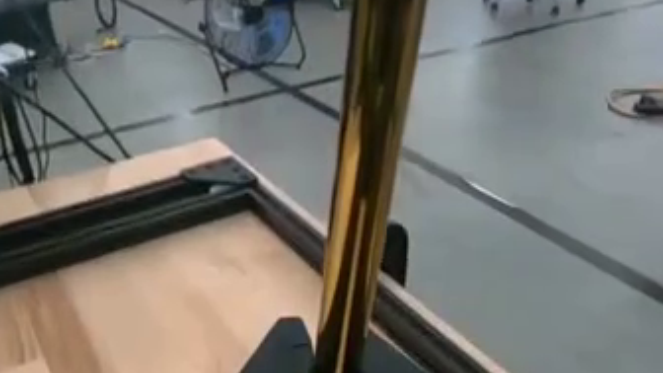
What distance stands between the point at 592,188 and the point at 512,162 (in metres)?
0.323

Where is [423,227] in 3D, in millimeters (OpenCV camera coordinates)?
(304, 145, 2236)

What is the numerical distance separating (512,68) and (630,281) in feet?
6.166

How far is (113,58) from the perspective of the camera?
3793mm

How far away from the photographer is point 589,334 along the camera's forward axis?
1.774 metres

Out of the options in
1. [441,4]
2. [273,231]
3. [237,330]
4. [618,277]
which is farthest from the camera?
[441,4]

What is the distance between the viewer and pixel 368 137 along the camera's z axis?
2.84 inches

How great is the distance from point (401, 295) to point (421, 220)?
182.0cm

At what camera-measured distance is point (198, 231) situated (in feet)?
1.920

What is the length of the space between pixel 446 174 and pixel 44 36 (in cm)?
189.2

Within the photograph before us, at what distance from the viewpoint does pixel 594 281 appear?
1.981 meters

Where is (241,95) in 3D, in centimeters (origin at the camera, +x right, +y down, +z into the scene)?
(-46.8, -45.9, 332.4)

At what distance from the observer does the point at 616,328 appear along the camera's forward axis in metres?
1.792

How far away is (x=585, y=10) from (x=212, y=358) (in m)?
4.578

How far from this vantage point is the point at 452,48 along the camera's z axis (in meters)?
3.954

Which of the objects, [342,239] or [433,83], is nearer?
[342,239]

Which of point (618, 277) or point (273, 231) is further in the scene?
point (618, 277)

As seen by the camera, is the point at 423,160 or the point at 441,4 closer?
the point at 423,160

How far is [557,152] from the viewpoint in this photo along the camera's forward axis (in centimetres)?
273.5

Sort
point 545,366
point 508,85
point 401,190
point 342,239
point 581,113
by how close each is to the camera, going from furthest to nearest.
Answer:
1. point 508,85
2. point 581,113
3. point 401,190
4. point 545,366
5. point 342,239

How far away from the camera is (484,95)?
10.791 feet

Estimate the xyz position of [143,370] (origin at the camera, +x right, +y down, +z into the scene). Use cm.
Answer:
(-13.1, 12.8, 43.0)

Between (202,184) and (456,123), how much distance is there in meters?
2.482
